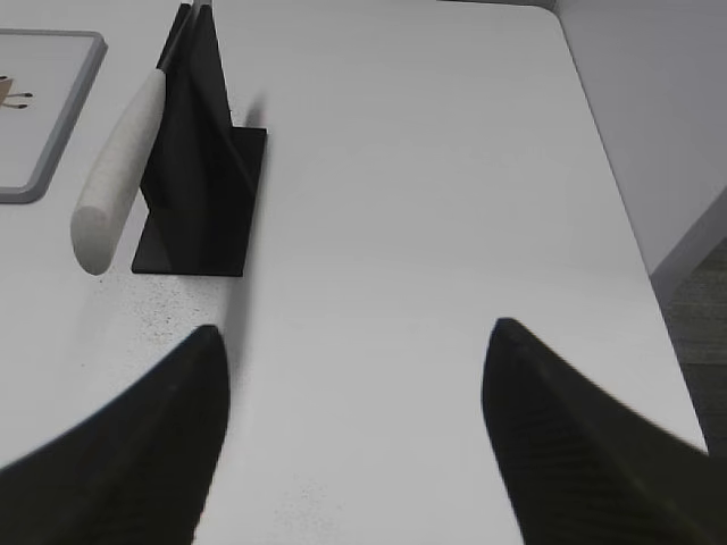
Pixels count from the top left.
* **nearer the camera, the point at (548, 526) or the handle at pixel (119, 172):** point at (548, 526)
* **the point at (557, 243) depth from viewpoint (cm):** 43.5
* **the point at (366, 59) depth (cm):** 56.0
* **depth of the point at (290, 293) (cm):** 39.9
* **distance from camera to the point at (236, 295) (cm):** 39.5
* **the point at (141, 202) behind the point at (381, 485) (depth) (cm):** 11.6
